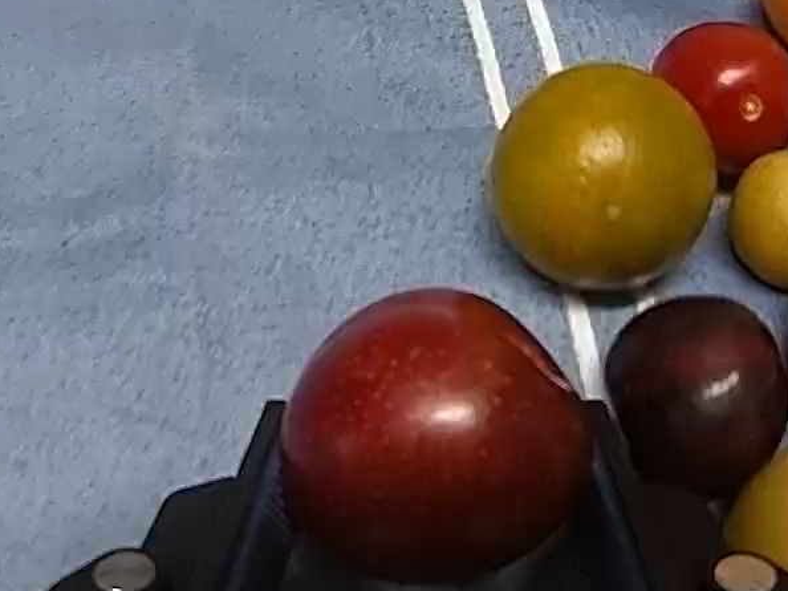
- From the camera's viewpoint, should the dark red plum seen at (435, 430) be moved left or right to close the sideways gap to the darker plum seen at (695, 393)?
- right
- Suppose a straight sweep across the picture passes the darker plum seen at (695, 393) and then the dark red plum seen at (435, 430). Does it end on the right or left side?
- left
